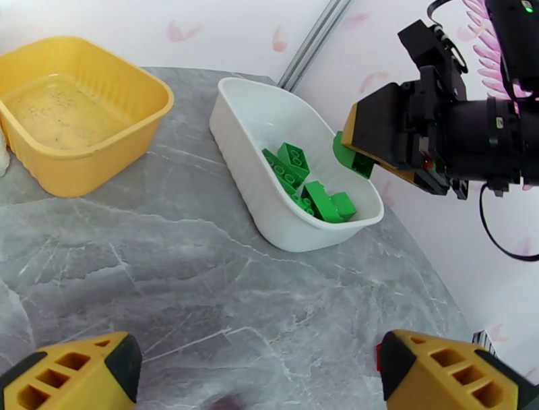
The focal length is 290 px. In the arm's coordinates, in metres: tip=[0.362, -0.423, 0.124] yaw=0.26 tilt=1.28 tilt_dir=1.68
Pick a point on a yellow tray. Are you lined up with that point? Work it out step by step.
Yellow tray: at (83, 111)
Where the gripper would land if lowered vertically: (188, 383)
Offset right in the image ≈ -0.184 m
Offset up in the image ≈ 0.242 m
Image right, in the arm's axes = (cos(yaw), sin(yaw)) = (cos(0.26), sin(0.26)) = (0.966, 0.257)
Image up, in the arm's axes = (-sin(yaw), cos(yaw)) = (-0.257, 0.966)
Move = offset right × image right + offset up × image up = -0.184 × (0.966, 0.257) + 0.242 × (-0.257, 0.966) = (-0.240, 0.186) m
New position = tip + move = (0.362, -0.423) + (-0.240, 0.186) = (0.122, -0.237) m
Length of the move = √((-0.240)² + 0.186²) = 0.304 m
Lined up (within 0.02 m)? 0.304 ≥ 0.02, so no
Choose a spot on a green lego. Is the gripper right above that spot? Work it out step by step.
Green lego: at (292, 156)
Where the gripper would land if lowered vertically: (188, 383)
Offset right in the image ≈ 0.087 m
Offset up in the image ≈ 0.278 m
Image right, in the arm's axes = (cos(yaw), sin(yaw)) = (cos(0.26), sin(0.26)) = (0.966, 0.257)
Image up, in the arm's axes = (-sin(yaw), cos(yaw)) = (-0.257, 0.966)
Move = offset right × image right + offset up × image up = 0.087 × (0.966, 0.257) + 0.278 × (-0.257, 0.966) = (0.013, 0.291) m
New position = tip + move = (0.362, -0.423) + (0.013, 0.291) = (0.375, -0.132) m
Length of the move = √(0.013² + 0.291²) = 0.291 m
Lined up (within 0.02 m)? 0.291 ≥ 0.02, so no
